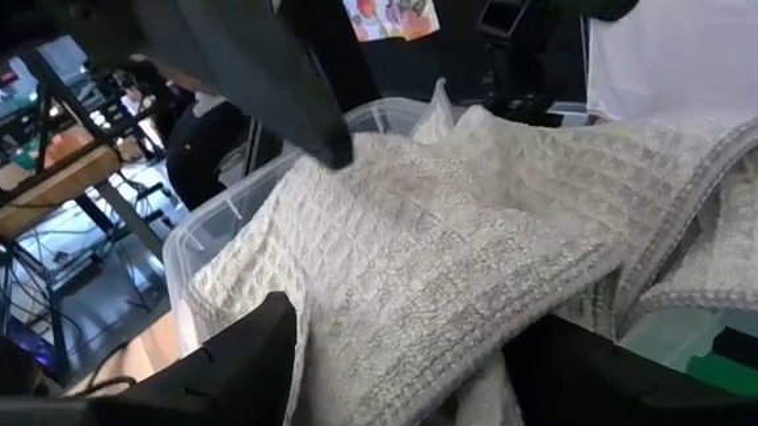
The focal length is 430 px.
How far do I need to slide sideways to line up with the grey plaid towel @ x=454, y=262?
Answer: Right: 12 millimeters
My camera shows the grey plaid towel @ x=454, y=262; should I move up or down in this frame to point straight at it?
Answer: Up
